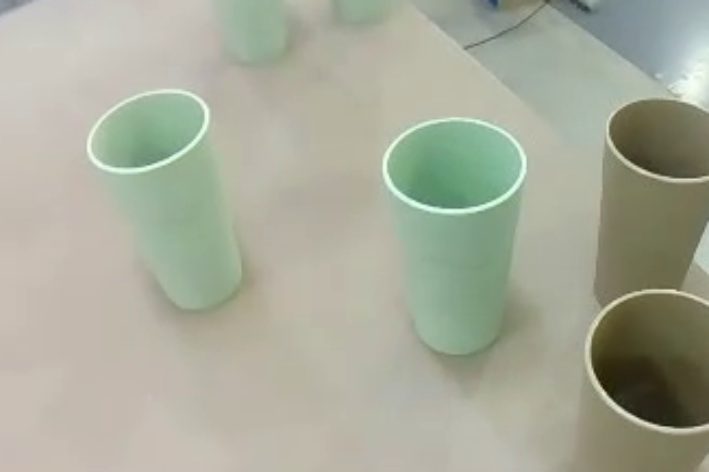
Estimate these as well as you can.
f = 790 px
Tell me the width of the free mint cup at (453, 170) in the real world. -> Approximately 0.071 m.
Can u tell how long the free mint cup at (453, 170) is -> About 0.163 m, I think.
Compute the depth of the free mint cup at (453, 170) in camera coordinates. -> Somewhere near 0.541 m.
